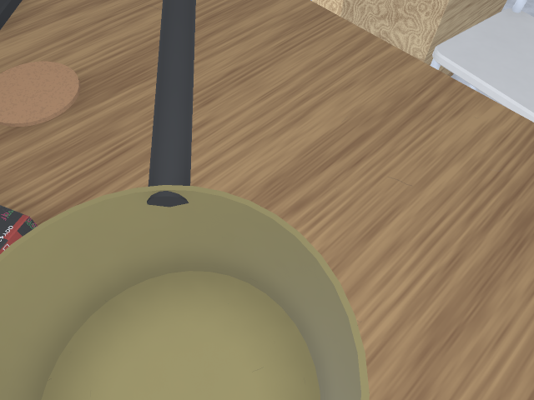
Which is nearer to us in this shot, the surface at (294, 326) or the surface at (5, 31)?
It looks like the surface at (294, 326) is nearer.
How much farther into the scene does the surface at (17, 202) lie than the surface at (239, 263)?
The surface at (17, 202) is farther by 5.5 cm.
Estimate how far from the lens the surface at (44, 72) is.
It's roughly 38.4 cm from the lens.
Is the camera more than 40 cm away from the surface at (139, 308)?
no
